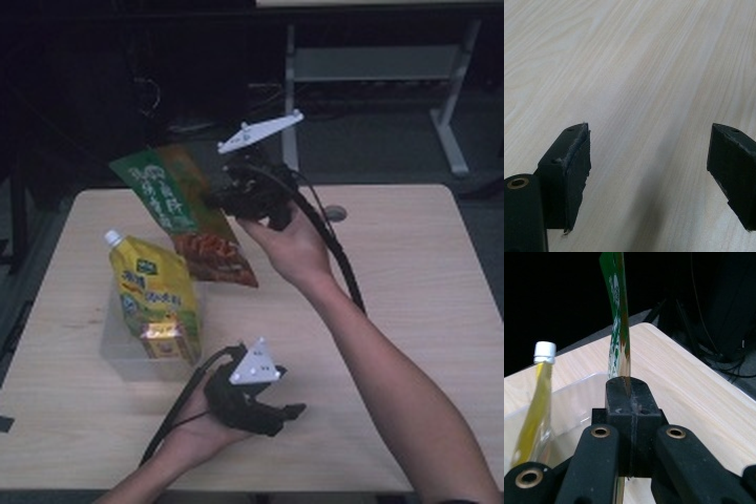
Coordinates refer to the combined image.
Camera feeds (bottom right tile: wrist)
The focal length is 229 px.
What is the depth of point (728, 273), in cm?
113.9
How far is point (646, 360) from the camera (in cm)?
49.3
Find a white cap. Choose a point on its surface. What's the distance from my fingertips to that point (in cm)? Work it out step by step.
Where the fingertips would meet: at (619, 391), depth ≈ 11.2 cm
White cap: at (544, 351), depth ≈ 22.7 cm
Forward = object depth - fingertip depth = 22.7 - 11.2 = 11.5 cm
Right of the fingertips ≈ -6.6 cm
Down from the fingertips ≈ -3.3 cm
Distance = √(forward² + right² + down²) = √(11.5² + (-6.6)² + (-3.3)²) = 13.7 cm
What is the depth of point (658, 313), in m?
1.43
